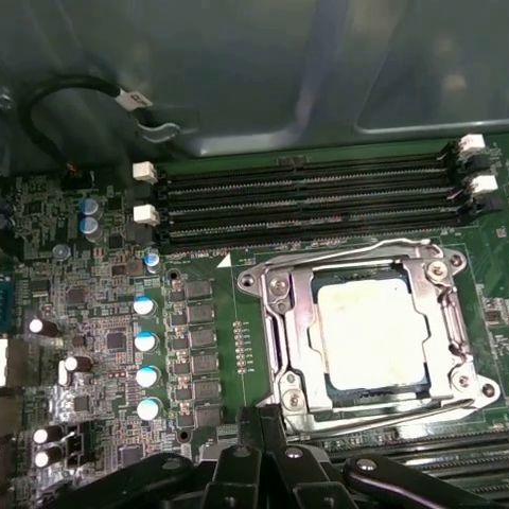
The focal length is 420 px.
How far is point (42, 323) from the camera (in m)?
0.17
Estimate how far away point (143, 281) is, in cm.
18.6
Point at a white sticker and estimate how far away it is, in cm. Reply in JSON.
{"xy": [130, 101], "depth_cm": 16.3}
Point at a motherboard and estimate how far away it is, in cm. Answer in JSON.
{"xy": [158, 296], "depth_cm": 18.4}
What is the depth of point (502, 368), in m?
0.18
